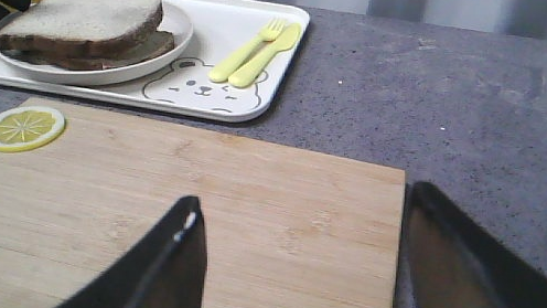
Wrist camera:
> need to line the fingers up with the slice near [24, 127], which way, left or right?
left
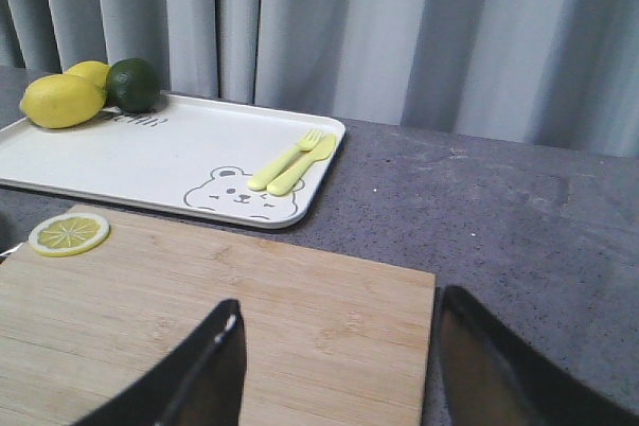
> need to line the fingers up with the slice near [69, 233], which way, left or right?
left
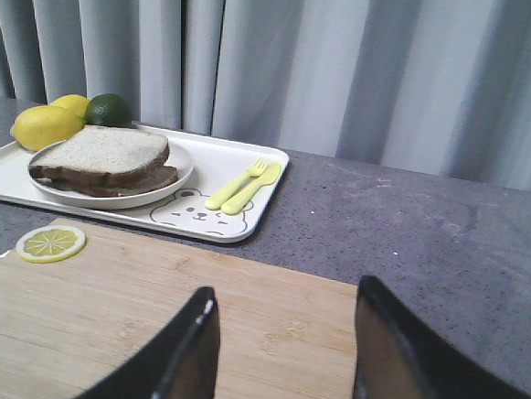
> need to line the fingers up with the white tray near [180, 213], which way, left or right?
left
